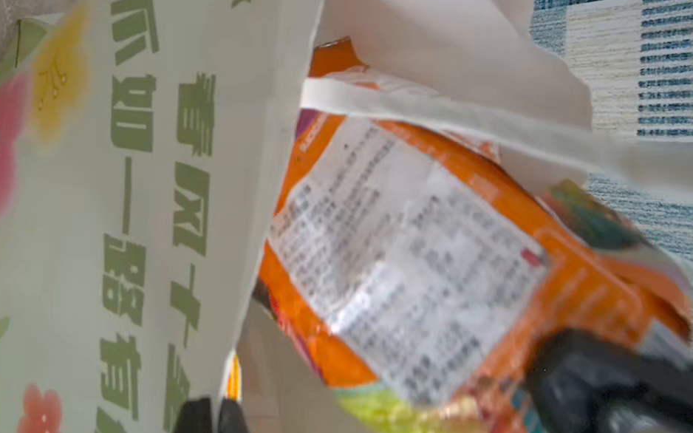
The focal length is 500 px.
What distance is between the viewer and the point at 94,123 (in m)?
0.121

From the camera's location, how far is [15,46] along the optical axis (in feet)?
0.796

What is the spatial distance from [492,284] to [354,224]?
3.4 cm

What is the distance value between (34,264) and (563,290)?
148 mm

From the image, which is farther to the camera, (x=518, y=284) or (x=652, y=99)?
(x=652, y=99)

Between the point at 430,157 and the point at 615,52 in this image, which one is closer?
the point at 430,157

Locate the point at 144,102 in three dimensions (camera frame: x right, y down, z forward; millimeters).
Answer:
(-48, -25, 108)

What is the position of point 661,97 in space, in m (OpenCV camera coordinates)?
(0.384, -0.151, 0.754)

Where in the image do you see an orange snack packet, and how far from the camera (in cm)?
(411, 238), 13.3 cm

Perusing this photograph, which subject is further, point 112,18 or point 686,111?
point 686,111

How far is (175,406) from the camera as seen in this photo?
100mm

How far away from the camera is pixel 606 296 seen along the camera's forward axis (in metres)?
0.135

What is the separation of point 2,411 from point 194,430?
12.7cm

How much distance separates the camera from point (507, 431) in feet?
0.439

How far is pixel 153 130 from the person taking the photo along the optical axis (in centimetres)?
10.6

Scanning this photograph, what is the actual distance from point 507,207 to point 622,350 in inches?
1.37

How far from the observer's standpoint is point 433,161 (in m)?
0.135

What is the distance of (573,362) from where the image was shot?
0.129m
